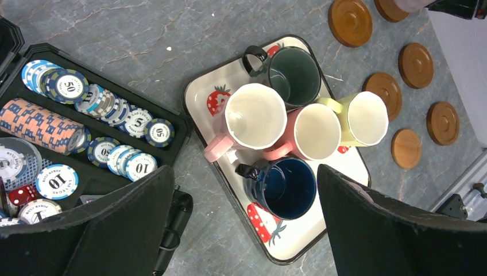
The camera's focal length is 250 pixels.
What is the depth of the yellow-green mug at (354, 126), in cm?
38.2
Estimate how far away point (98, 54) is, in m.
0.353
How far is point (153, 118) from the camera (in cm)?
33.9
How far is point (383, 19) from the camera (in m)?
0.567
